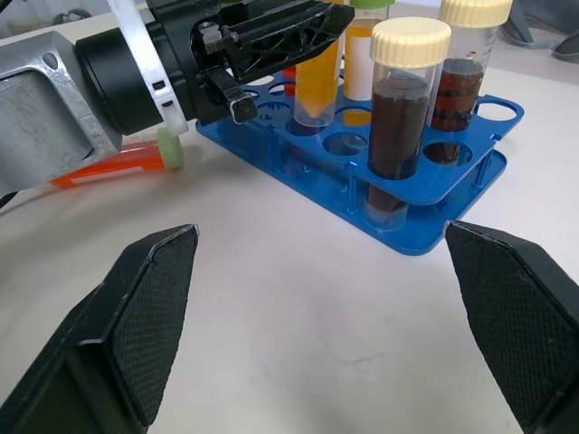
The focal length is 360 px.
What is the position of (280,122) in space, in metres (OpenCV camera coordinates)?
(-0.003, -0.069, 0.261)

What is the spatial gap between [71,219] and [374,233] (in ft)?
0.72

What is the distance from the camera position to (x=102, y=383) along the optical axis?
5.8cm

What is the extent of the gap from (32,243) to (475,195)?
1.006 feet

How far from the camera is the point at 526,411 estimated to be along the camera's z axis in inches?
2.63

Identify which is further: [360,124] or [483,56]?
[360,124]

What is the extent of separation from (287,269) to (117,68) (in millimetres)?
136

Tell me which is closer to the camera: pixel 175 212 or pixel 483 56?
pixel 483 56

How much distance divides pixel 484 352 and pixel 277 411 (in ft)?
0.33

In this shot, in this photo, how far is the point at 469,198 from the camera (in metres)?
0.24

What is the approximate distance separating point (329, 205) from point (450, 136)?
0.09m

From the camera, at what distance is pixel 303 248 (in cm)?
22.5

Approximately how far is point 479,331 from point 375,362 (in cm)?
8.9

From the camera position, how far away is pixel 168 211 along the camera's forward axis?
261mm

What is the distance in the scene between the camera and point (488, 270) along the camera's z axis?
0.260ft

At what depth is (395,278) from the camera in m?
0.20

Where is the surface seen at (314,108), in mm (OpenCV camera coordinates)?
(20, -74, 245)

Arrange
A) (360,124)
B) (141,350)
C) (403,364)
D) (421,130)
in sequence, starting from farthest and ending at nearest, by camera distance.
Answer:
(360,124) → (421,130) → (403,364) → (141,350)

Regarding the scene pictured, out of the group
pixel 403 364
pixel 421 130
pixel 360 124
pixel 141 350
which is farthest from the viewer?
pixel 360 124

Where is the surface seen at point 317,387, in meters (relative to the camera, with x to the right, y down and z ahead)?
(0.015, 0.076, 0.157)

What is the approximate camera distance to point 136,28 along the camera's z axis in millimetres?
151

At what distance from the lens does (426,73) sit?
0.560 feet

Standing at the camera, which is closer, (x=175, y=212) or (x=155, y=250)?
(x=155, y=250)
